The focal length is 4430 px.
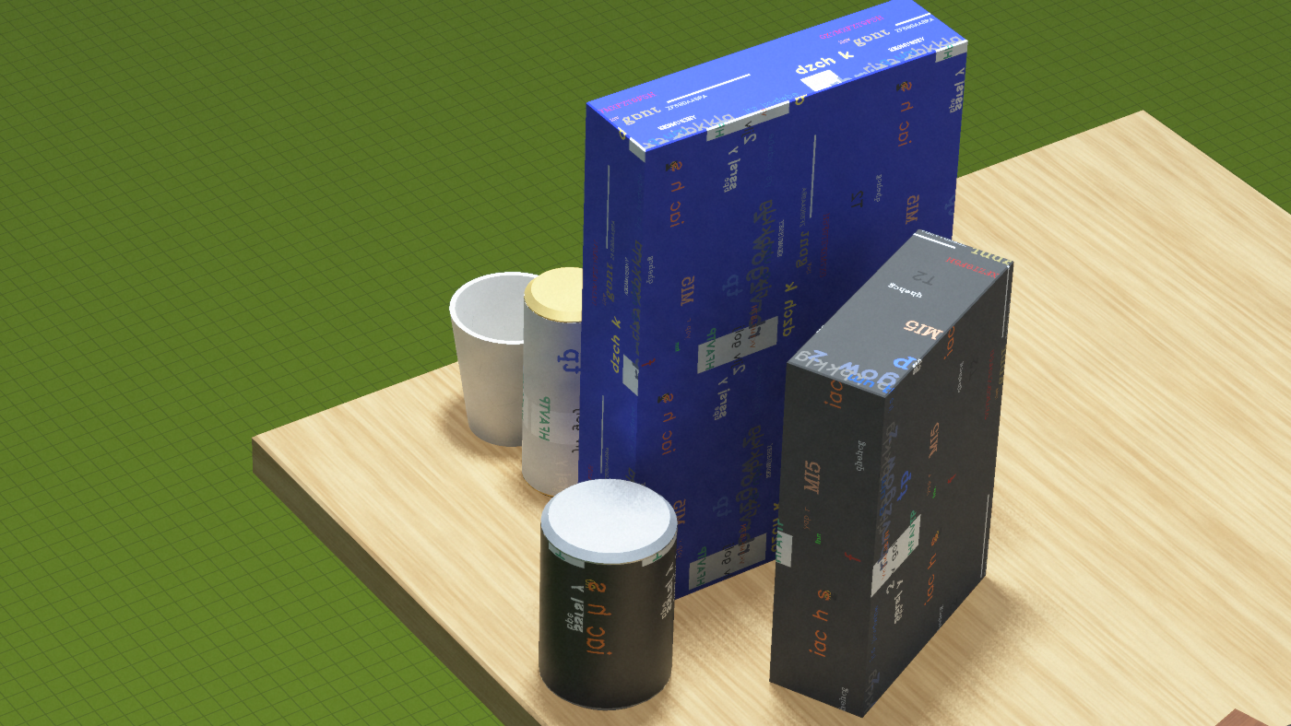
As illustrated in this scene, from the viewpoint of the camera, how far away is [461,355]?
8.548ft

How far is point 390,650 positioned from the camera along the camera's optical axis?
13.008 feet

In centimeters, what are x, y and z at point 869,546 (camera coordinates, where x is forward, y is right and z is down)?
(237.0, 11.9, 9.8)

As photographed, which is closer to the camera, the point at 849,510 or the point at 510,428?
the point at 849,510

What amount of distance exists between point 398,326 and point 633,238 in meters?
2.028

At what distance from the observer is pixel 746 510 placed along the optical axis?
8.246 feet

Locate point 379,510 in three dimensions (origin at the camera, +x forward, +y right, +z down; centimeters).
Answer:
(257.9, -15.5, 8.6)

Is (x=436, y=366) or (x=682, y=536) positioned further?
(x=436, y=366)

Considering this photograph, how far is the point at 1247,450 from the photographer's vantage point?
2.649 metres

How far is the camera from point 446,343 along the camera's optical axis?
4.354 metres

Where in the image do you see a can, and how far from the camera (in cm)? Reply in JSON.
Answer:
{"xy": [607, 593], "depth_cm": 238.5}

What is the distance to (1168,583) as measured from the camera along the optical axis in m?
2.543

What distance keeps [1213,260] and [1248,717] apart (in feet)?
1.793

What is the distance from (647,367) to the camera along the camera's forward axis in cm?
240.6

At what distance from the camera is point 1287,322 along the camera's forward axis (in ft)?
9.053

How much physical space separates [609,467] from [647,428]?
4.8 centimetres

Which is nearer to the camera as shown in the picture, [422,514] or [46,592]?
[422,514]

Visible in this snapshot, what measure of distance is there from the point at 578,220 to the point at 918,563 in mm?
2127
